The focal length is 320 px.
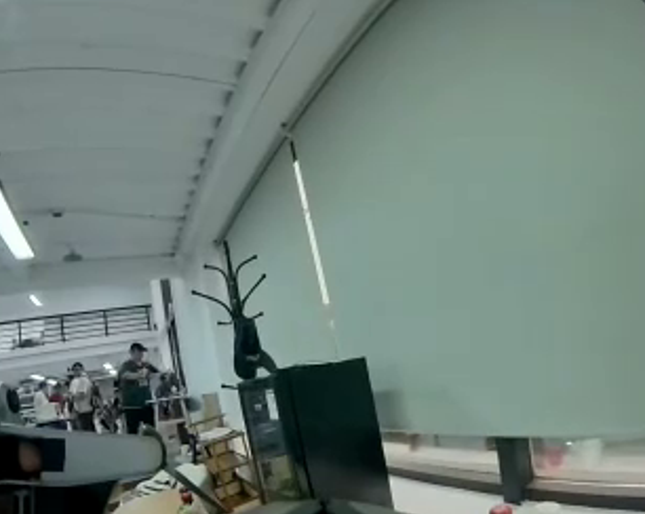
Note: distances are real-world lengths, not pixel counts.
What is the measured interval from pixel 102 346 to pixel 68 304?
1056mm

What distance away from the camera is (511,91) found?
0.94 metres

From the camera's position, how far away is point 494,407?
35.09 inches

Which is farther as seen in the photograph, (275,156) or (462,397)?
(275,156)

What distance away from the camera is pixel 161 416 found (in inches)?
137.27

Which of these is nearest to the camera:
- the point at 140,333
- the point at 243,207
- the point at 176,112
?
the point at 176,112

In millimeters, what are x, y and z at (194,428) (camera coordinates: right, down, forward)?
(-1233, 1549, 2587)

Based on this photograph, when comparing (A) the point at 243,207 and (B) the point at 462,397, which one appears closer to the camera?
(B) the point at 462,397

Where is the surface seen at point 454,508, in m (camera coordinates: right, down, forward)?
(0.501, 0.909, 0.884)

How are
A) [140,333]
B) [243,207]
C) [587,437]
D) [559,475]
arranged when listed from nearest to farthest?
[587,437] < [559,475] < [243,207] < [140,333]

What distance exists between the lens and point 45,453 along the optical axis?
118mm

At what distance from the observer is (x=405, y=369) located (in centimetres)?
123.7

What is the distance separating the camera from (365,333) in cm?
145.7

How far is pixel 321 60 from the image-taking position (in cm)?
175.5

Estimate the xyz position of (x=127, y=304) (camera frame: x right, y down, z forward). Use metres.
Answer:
(-3.798, 0.754, 5.705)

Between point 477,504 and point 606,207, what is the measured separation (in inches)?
42.66

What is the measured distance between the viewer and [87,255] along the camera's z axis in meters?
3.39

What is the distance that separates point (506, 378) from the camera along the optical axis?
2.871 ft

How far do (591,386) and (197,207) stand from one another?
10.230ft

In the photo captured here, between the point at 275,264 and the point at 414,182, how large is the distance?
127.0cm

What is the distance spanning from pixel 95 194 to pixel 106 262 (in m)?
1.36

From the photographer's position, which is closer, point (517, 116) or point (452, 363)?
point (517, 116)

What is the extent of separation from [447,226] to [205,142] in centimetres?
213.3
